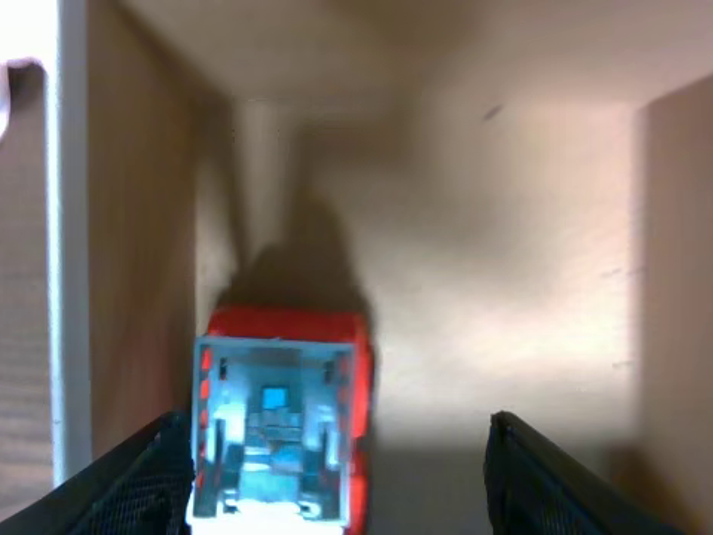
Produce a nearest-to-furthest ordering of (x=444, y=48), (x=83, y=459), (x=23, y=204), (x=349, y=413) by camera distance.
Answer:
1. (x=83, y=459)
2. (x=349, y=413)
3. (x=444, y=48)
4. (x=23, y=204)

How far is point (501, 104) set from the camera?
0.628ft

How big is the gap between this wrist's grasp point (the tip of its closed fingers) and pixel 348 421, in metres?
0.025

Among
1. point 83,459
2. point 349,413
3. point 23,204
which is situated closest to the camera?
point 83,459

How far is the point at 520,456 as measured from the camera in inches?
2.99

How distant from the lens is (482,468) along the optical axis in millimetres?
202

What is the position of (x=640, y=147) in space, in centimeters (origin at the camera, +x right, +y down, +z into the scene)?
(11.5, -4.9, 20.1)

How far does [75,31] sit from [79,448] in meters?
0.088

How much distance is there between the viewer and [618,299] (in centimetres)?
20.3

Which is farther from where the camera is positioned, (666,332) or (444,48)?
(666,332)

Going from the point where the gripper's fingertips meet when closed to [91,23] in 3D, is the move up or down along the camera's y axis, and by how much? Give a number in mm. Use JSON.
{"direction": "up", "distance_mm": 87}

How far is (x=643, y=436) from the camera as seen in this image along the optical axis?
204mm

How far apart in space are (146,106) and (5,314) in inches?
4.60

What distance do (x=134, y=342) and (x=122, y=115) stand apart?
0.193 feet

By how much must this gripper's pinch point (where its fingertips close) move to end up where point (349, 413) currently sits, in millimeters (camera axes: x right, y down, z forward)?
(4, 3, 25)

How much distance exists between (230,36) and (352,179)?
0.074 meters

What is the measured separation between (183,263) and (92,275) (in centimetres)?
6.8

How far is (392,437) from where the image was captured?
0.649 ft

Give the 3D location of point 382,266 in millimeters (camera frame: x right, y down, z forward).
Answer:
(10, 0, 195)

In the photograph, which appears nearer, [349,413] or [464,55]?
[349,413]

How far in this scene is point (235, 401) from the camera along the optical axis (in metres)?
0.116

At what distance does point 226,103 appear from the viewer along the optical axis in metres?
0.188

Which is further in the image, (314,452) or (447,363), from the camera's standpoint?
(447,363)

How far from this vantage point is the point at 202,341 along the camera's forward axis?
4.61 inches

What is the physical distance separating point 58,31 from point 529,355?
0.620 ft

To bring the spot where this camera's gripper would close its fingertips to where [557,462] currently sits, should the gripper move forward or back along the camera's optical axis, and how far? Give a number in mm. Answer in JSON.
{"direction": "back", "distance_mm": 21}

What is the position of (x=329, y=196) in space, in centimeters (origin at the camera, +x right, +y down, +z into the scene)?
(-1.1, -2.8, 19.2)
